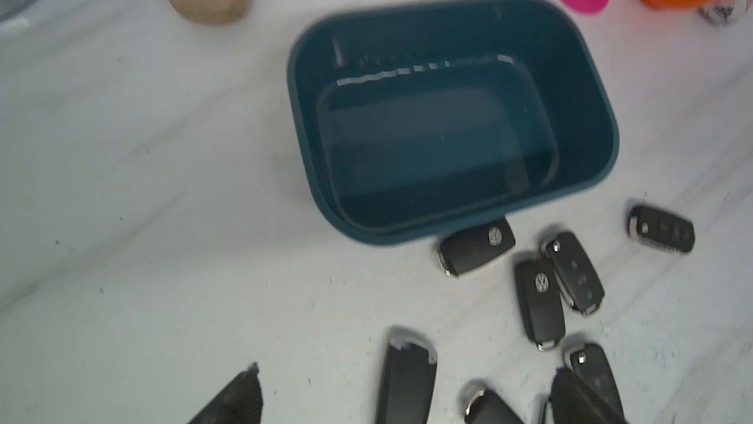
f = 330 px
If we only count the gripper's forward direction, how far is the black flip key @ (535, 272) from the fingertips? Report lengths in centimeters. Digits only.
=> 15.5
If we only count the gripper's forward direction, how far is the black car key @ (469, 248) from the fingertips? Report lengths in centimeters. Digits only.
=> 16.0
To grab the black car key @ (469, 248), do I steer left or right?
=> right
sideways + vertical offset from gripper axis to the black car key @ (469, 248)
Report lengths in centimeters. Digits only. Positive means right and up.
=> [+6.4, -7.2]
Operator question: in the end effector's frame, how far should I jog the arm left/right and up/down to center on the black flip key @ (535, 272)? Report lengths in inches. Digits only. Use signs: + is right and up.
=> [+4.7, -3.6]
